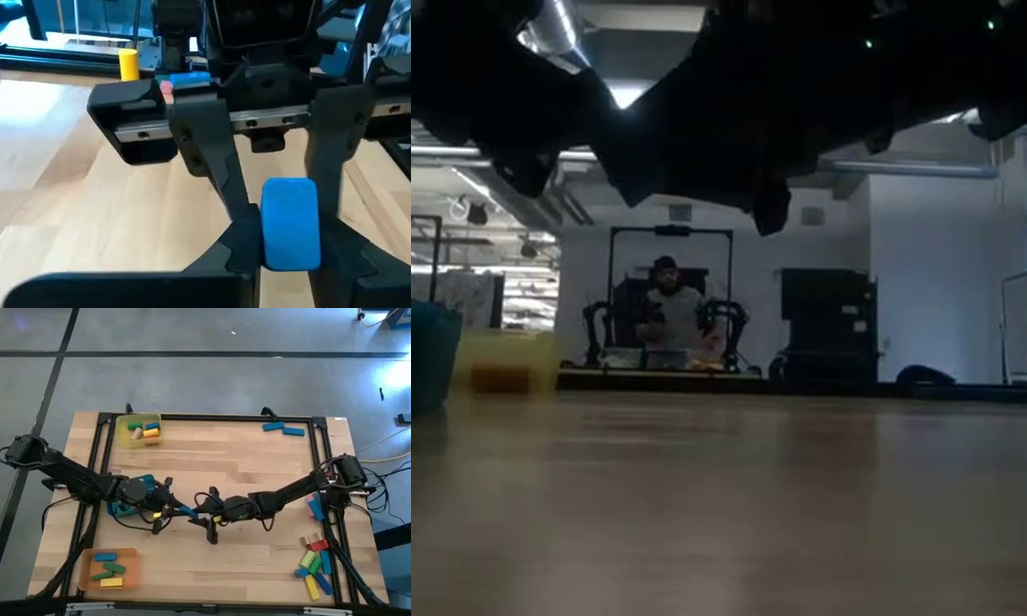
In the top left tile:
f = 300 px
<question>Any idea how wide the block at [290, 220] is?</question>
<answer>0.6 in</answer>
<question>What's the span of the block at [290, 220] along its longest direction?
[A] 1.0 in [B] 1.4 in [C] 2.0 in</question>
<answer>[A]</answer>
